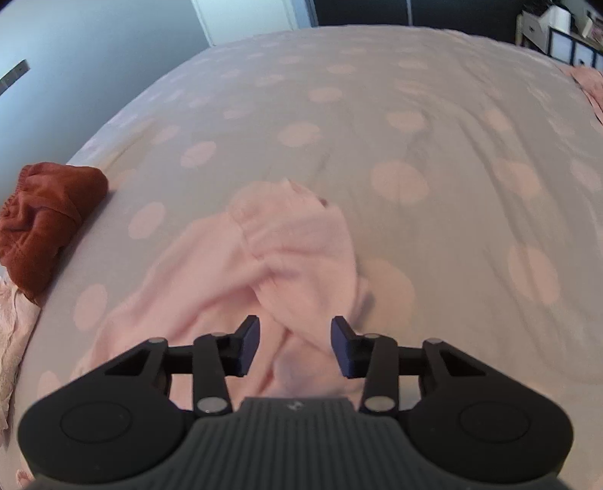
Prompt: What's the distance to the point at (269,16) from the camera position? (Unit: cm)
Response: 163.8 cm

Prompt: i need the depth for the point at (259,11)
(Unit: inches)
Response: 63.6 in

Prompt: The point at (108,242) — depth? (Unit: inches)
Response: 14.8 in

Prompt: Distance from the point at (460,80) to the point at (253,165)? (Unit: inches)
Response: 19.1 in

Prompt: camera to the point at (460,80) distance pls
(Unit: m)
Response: 0.471 m

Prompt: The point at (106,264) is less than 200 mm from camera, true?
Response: Nope

